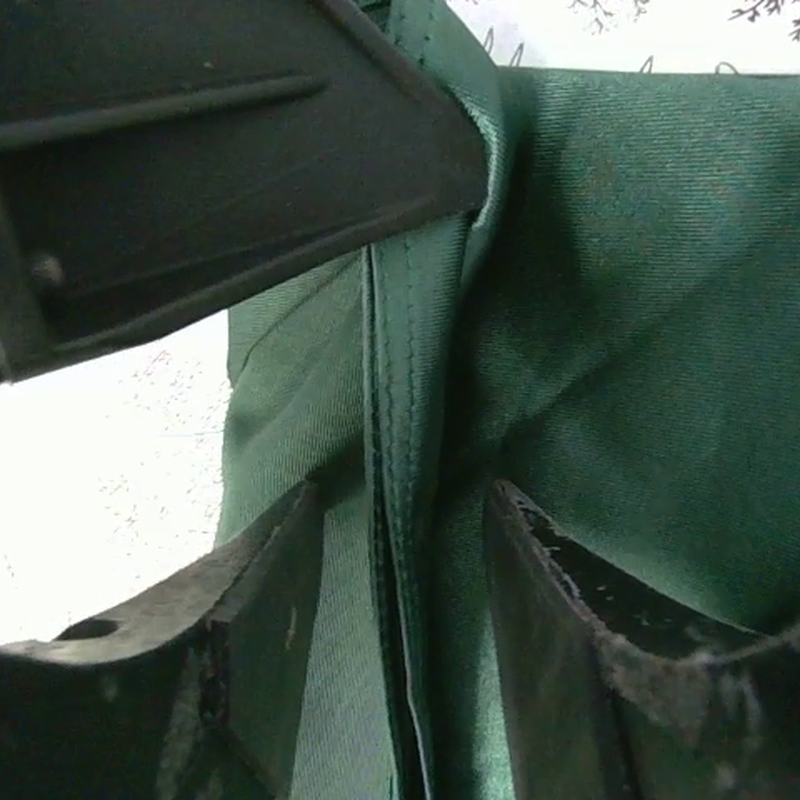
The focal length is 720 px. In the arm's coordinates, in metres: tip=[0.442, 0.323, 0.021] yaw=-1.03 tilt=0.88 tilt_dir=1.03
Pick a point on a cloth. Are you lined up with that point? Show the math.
Cloth: at (749, 329)
Spot straight below the gripper: (401, 496)
Error right in the picture ≈ 0.063 m
Error up in the picture ≈ 0.035 m
Picture right, in the arm's axes = (cos(yaw), sin(yaw)) = (cos(-1.03), sin(-1.03)) = (0.515, -0.857)
Picture up, in the arm's axes = (-sin(yaw), cos(yaw)) = (0.857, 0.515)
Move = error right · picture right + error up · picture up = 0.063 · (0.515, -0.857) + 0.035 · (0.857, 0.515) = (0.062, -0.036) m
Goal = tip + move = (0.442, 0.323) + (0.062, -0.036) = (0.504, 0.287) m
Length of the move = √(0.062² + (-0.036)²) = 0.072 m
Lined up (within 0.02 m)? 0.072 ≥ 0.02, so no
